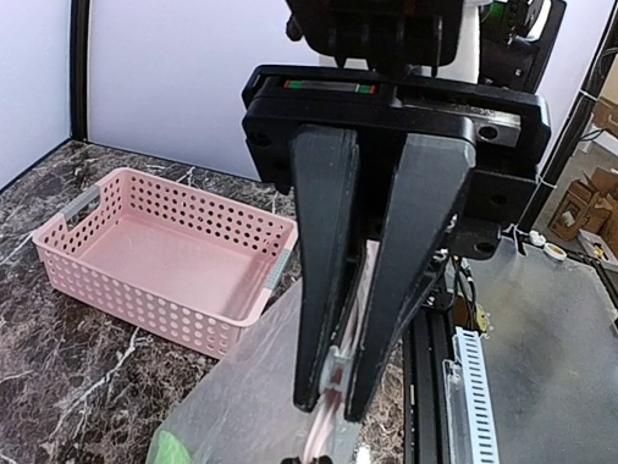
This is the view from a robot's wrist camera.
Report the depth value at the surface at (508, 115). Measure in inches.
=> 4.6 inches
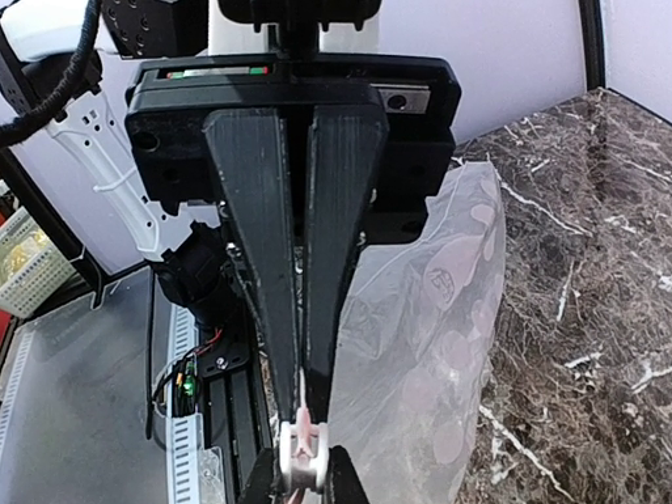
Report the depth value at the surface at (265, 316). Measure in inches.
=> 3.9 inches
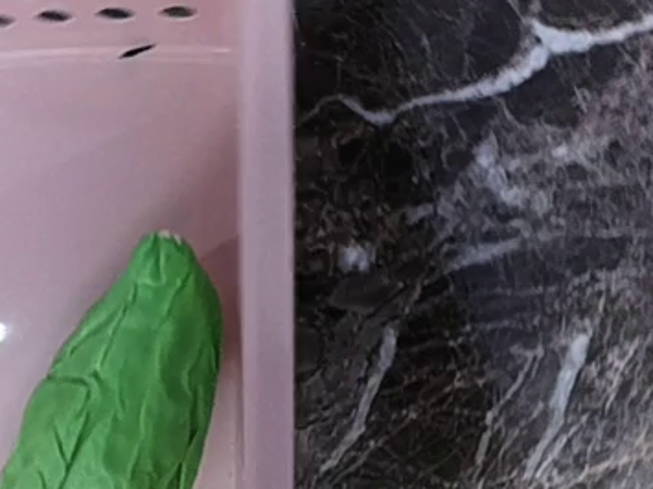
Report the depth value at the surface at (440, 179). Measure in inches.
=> 6.2 inches
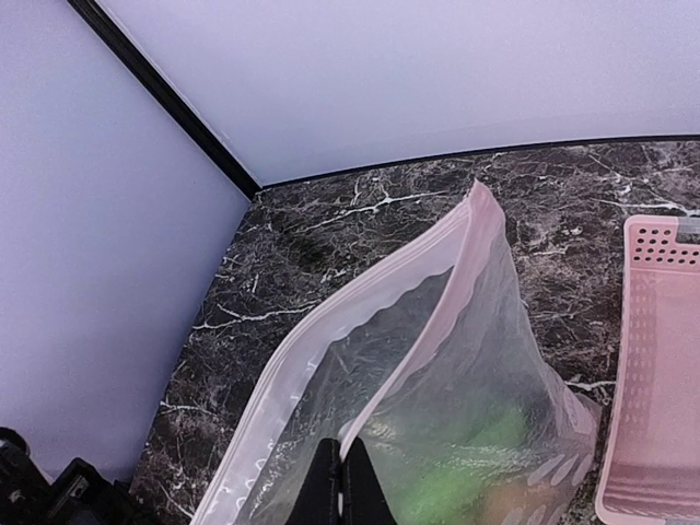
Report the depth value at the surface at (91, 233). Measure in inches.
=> 22.2 inches
